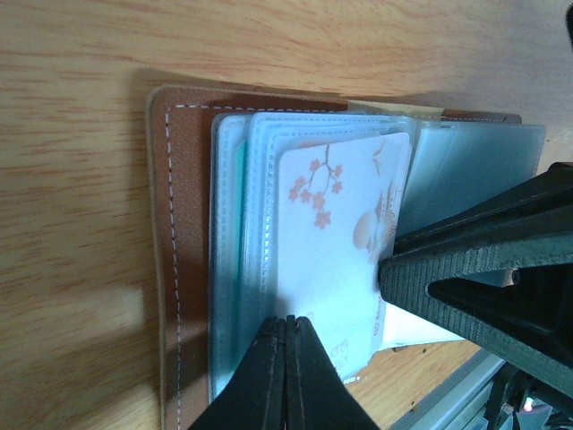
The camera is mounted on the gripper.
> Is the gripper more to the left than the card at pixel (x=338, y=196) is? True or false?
True
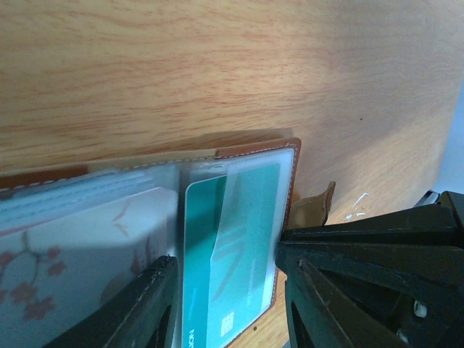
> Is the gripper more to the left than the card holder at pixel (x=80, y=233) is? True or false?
False
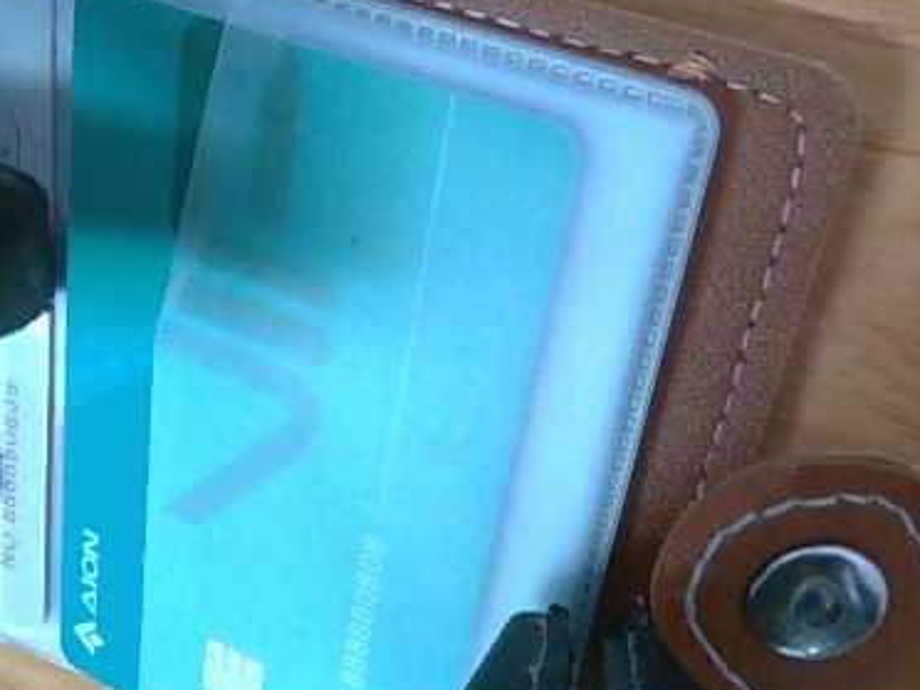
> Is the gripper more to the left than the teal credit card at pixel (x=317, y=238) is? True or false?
False
